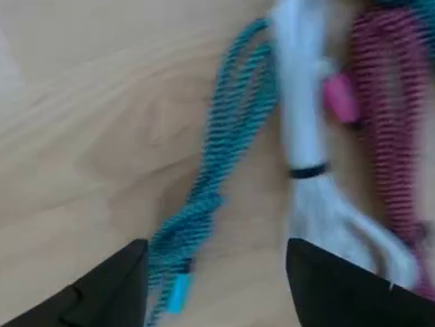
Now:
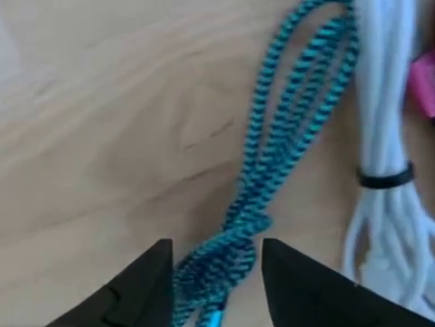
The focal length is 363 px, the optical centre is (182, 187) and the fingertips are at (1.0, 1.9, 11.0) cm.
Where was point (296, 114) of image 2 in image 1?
[240, 119]
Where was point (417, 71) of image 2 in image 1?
[330, 88]
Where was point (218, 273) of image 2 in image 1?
[178, 241]
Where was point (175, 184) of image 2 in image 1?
[146, 176]
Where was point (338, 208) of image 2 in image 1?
[275, 190]
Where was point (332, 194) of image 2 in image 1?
[269, 180]
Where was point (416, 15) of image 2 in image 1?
[322, 48]
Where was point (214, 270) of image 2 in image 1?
[177, 238]
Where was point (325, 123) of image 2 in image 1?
[261, 127]
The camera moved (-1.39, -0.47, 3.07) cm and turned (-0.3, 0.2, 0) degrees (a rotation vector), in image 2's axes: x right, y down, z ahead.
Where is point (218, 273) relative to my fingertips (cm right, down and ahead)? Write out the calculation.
In image 1: (178, 241)
Lens distortion: small
Corrected for the turn = (178, 241) rotated by (0.3, -0.2, 0) degrees = (177, 239)
Disparity in x = 177 - 218 = -41 px
Pixels from centre = 177 - 182 = -5 px
Depth = (focal length * move right - pixels from centre * move ahead) / disparity = (363 * (-1.39) - (-5) * 3.07) / (-41) = (-504.57 - (-15.35)) / (-41) = -489.22 / (-41) = 11.9 cm
Right of the camera = (x - centre x) * depth / focal length = (218 - 182) * 11.9 / 363 = 1.2 cm
Down from the camera = (y - centre y) * depth / focal length = (273 - 187) * 11.9 / 363 = 2.8 cm
From the fingertips = (right, down, depth) - fingertips = (1.2, 2.8, 11.9) - (1.0, 1.9, 11.0) = (0.2, 0.9, 0.9) cm
Between the fingers? maybe
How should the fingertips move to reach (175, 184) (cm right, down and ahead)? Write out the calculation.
In image 1: (146, 176)
Lens distortion: small
Corrected for the turn = (146, 176) rotated by (0.3, -0.2, 0) degrees = (145, 174)
Disparity in x = 145 - 175 = -30 px
Pixels from centre = 145 - 182 = -37 px
Depth = (focal length * move right - pixels from centre * move ahead) / disparity = (363 * (-1.39) - (-37) * 3.07) / (-30) = (-504.57 - (-113.59)) / (-30) = -390.98 / (-30) = 13.0 cm
Right of the camera = (x - centre x) * depth / focal length = (175 - 182) * 13.0 / 363 = -0.3 cm
Down from the camera = (y - centre y) * depth / focal length = (184 - 187) * 13.0 / 363 = -0.1 cm
From the fingertips = (right, down, depth) - fingertips = (-0.3, -0.1, 13.0) - (1.0, 1.9, 11.0) = (-1.3, -2.0, 2.0) cm
Between the fingers? no
